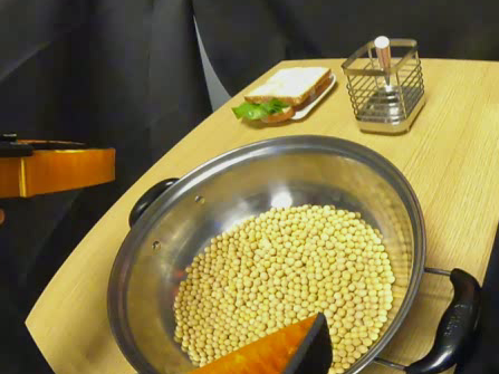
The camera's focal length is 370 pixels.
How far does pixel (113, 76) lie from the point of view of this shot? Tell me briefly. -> The picture puts pixel (113, 76) at a depth of 931 millimetres.
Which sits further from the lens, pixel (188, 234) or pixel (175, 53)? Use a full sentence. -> Of the pair pixel (175, 53) and pixel (188, 234), the one farther out is pixel (175, 53).
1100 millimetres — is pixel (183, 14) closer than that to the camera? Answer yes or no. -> yes
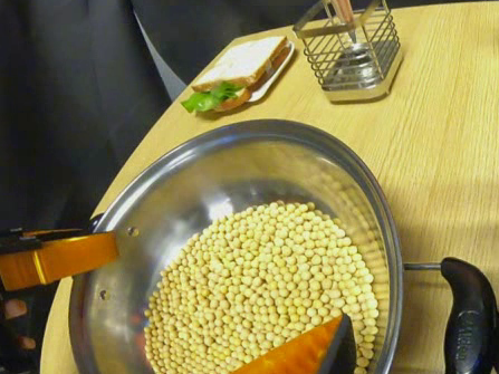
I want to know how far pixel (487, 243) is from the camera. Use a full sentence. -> Judging by eye, pixel (487, 243) is 181 millimetres from the camera.
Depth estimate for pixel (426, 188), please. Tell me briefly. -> The camera's distance to pixel (426, 188) comes out to 235 millimetres.
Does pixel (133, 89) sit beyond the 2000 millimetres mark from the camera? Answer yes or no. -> no
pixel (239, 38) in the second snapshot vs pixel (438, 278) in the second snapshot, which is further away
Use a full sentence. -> Seen from the camera, of pixel (239, 38) in the second snapshot and pixel (438, 278) in the second snapshot the further one is pixel (239, 38) in the second snapshot.
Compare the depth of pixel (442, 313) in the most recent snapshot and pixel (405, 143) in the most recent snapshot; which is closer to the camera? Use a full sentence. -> In the comparison between pixel (442, 313) in the most recent snapshot and pixel (405, 143) in the most recent snapshot, the closer to the camera is pixel (442, 313) in the most recent snapshot.
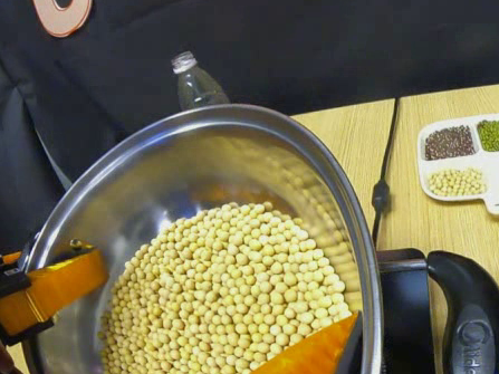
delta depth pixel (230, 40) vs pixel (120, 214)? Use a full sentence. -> Relative to the camera, pixel (230, 40) is deeper than pixel (120, 214) by 366 millimetres.
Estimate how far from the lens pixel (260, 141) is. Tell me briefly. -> Pixel (260, 141) lies at roughly 194 millimetres from the camera.
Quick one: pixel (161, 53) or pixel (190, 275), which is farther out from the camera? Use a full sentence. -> Of pixel (190, 275) and pixel (161, 53), the one with the larger depth is pixel (161, 53).
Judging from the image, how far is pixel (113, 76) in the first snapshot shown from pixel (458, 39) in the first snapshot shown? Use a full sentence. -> In the real scene, pixel (113, 76) in the first snapshot shown and pixel (458, 39) in the first snapshot shown are separated by 854 millimetres, point to point.
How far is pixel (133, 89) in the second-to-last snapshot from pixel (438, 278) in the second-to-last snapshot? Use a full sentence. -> Taking depth into account, pixel (133, 89) in the second-to-last snapshot and pixel (438, 278) in the second-to-last snapshot are 930 millimetres apart.
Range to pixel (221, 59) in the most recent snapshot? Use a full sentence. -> The depth of pixel (221, 59) in the most recent snapshot is 676 millimetres.
